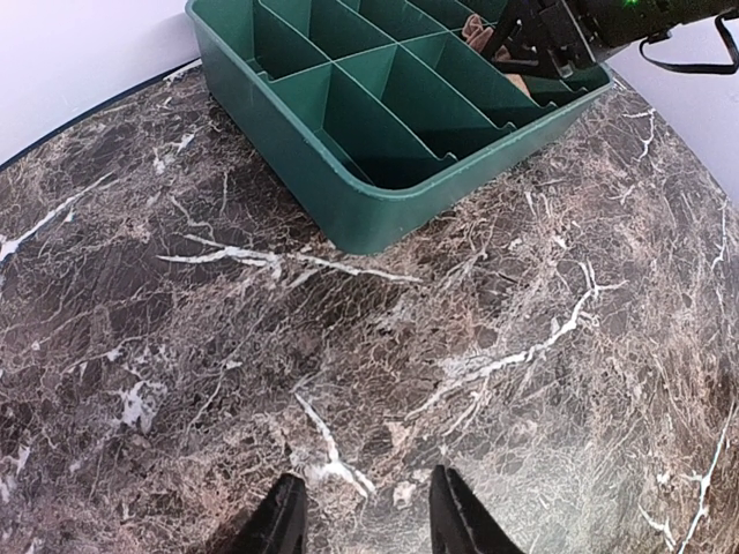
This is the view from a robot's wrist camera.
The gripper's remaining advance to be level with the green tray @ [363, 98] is 19.5 centimetres.
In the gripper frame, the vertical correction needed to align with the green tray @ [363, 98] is 9.4 centimetres up.
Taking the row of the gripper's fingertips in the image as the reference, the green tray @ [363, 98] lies above it.
